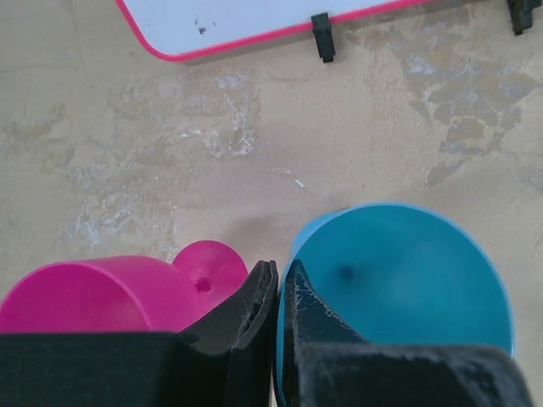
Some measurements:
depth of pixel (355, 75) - 303 mm.
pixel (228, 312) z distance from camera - 90 mm.
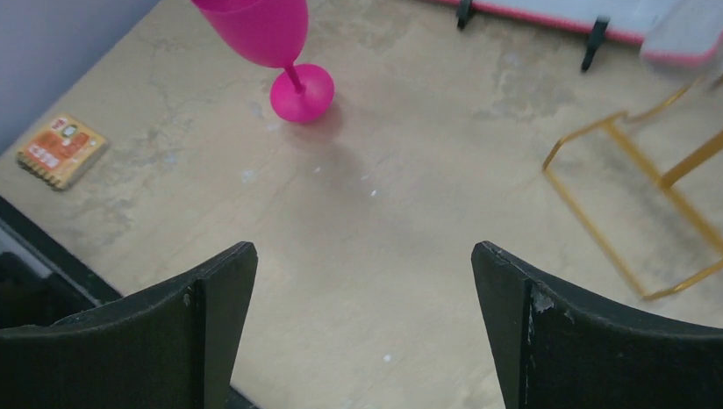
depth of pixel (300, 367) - 346 mm.
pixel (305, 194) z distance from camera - 419 mm.
